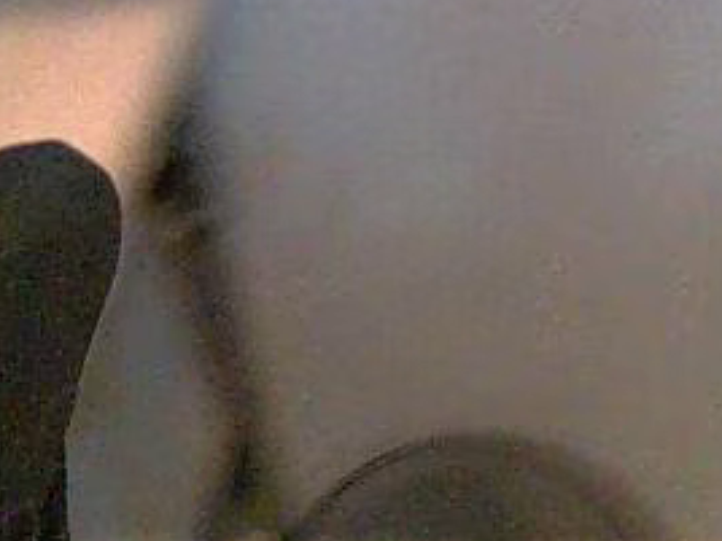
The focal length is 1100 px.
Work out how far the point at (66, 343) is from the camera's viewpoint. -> 89 millimeters
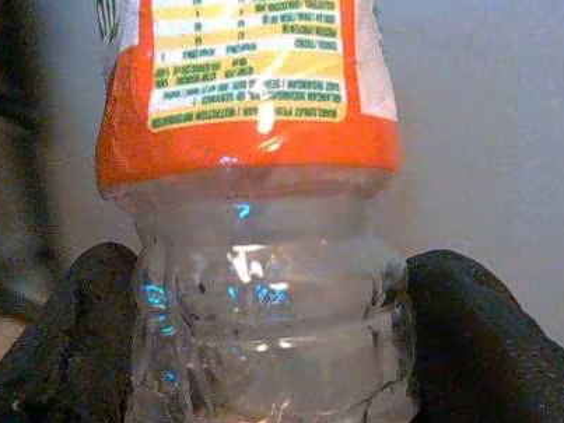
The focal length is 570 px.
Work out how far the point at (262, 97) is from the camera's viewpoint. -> 68 millimeters
